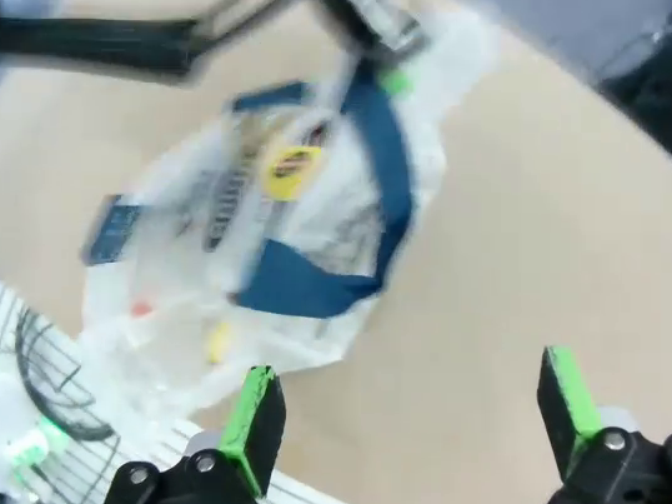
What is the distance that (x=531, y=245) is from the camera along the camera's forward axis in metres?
0.496

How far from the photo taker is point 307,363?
47.1 cm

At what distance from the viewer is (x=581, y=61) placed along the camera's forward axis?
1.486m

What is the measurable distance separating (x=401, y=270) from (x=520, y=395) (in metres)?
0.209

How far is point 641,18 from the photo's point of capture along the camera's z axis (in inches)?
60.02

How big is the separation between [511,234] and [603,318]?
0.558 feet

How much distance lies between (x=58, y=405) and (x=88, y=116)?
44.4cm

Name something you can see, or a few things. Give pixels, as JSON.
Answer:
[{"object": "bag", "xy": [261, 233]}]

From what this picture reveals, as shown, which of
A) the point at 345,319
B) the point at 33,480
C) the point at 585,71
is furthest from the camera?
the point at 585,71

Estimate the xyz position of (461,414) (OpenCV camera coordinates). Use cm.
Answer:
(14.3, 18.6, 48.0)

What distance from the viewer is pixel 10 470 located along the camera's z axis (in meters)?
0.511

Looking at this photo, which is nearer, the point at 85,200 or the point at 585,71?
the point at 85,200

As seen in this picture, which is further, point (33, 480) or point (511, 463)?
point (33, 480)

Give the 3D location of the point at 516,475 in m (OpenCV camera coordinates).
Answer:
(0.221, 0.277, 0.479)

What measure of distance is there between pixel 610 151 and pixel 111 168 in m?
0.624

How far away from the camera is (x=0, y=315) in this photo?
2.013 ft

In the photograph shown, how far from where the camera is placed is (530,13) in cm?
148.8

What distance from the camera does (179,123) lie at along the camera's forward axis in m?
0.485
